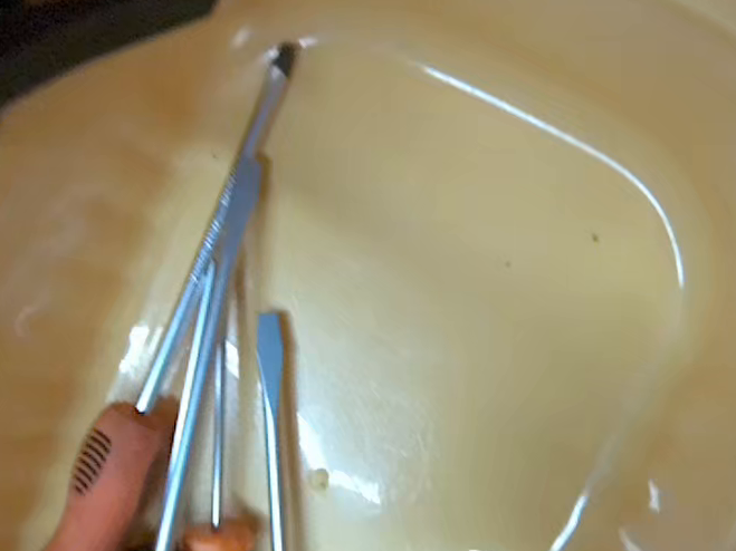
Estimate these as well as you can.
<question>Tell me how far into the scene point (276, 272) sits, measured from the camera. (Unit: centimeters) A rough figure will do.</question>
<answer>20</answer>
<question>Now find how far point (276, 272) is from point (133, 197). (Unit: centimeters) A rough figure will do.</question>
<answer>4</answer>
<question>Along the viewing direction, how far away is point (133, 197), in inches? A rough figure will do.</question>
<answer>8</answer>
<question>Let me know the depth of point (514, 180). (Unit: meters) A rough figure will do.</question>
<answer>0.19</answer>
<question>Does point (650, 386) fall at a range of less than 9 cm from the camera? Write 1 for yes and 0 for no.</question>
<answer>0</answer>
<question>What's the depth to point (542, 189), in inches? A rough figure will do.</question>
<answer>7</answer>
